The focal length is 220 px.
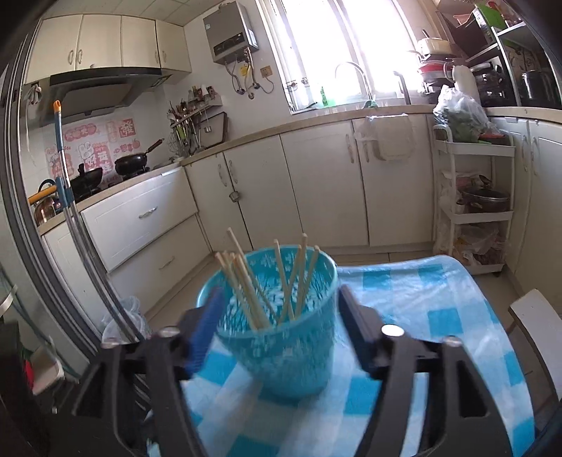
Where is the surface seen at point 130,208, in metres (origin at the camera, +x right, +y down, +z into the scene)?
(-0.794, -0.140, 0.932)

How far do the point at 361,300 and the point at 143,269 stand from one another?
1.145 meters

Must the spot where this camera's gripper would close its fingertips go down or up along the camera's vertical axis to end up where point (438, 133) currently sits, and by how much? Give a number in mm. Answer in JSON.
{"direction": "up", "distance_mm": 452}

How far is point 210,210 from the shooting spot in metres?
1.398

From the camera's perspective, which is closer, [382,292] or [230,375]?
[230,375]

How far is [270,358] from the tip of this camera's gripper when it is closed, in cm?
6.9

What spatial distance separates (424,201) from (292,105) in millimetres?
1154

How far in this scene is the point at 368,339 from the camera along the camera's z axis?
0.071m

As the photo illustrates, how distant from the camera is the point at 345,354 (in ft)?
0.842

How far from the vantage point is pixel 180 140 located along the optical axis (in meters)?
1.644

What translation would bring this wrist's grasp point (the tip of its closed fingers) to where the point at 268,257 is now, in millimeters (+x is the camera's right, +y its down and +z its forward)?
(-16, -11, 122)

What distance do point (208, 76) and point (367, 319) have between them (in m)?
2.065

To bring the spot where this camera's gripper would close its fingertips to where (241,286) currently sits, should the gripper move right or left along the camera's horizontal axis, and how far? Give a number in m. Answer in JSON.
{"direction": "left", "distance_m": 0.045}

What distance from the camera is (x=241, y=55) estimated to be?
4.022ft

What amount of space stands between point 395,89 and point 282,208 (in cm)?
119.0

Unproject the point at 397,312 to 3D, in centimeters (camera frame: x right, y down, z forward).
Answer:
(18.4, 12.2, 29.0)

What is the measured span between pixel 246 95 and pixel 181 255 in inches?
51.70

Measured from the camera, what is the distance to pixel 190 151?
1.682 m

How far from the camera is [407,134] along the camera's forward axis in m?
0.694

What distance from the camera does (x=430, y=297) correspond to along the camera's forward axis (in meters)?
0.286

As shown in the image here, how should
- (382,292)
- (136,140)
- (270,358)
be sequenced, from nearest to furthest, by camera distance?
(270,358), (382,292), (136,140)

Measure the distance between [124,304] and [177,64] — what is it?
6.254 feet

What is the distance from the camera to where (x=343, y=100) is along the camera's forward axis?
128.9 cm

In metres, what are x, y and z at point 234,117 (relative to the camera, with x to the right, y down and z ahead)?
(-0.388, -0.971, 1.568)

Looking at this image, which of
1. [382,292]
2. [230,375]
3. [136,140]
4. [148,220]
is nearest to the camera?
[230,375]

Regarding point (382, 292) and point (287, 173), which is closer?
point (382, 292)
